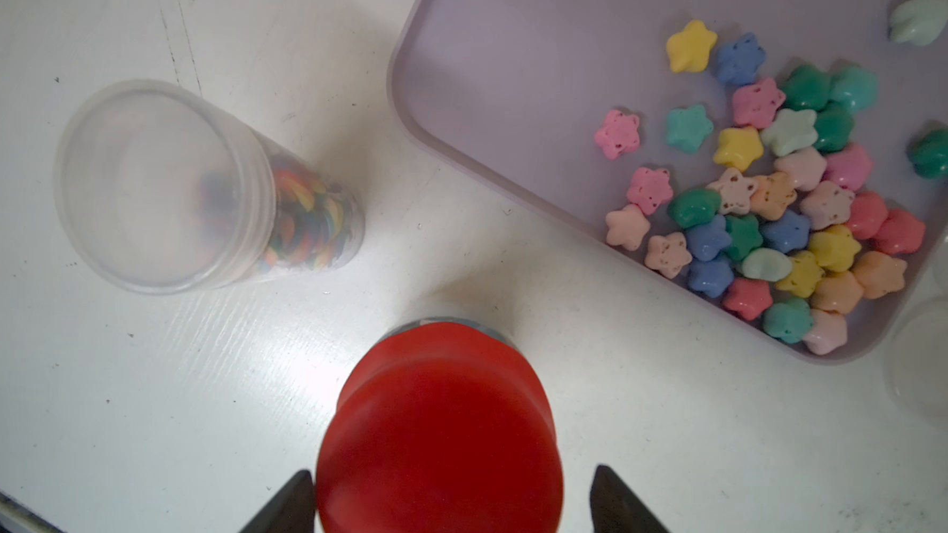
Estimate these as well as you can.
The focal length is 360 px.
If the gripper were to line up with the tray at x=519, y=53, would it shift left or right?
right
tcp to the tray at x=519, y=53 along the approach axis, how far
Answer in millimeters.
176
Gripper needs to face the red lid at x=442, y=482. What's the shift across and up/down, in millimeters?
1 left, 7 up
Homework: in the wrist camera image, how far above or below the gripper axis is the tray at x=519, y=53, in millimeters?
108 up
